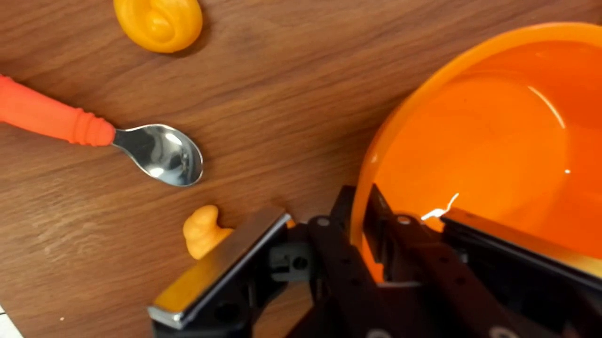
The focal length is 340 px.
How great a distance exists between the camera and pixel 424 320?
3.32 inches

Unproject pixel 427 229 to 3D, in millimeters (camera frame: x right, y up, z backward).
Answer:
(47, -23, -127)

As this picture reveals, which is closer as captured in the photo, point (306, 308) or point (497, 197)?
point (306, 308)

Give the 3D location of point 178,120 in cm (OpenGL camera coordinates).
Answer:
(-6.8, 2.7, -19.2)

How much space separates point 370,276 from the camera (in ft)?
0.300

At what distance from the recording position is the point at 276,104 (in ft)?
0.621

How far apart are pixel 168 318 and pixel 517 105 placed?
0.185 m

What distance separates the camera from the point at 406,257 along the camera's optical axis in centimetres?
10.9

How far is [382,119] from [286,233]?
102 millimetres

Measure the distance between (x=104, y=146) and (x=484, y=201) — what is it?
0.217 metres

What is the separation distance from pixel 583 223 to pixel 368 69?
143mm

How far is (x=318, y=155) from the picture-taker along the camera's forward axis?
0.653 feet

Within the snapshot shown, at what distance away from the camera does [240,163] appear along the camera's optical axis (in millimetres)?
200

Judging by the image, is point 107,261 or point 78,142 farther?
point 107,261

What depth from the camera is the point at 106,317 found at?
0.232 metres

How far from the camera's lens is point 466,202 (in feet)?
0.643

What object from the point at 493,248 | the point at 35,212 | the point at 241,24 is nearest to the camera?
the point at 493,248

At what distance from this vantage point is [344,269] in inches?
3.69

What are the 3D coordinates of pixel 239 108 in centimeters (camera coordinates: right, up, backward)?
(-3.4, 3.4, -19.0)

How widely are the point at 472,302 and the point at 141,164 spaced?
0.172 metres

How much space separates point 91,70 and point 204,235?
10.7 centimetres

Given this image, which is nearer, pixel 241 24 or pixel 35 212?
pixel 241 24

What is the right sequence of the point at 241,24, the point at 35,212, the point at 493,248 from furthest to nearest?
the point at 35,212
the point at 241,24
the point at 493,248
